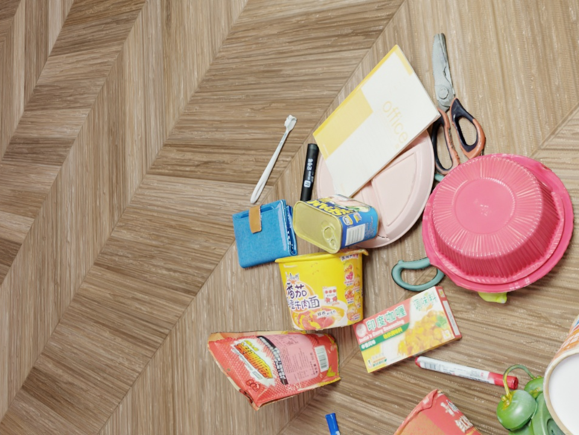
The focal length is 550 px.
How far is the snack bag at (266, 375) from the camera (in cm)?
83.4
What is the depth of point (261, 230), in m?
0.980
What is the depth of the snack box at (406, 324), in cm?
80.9
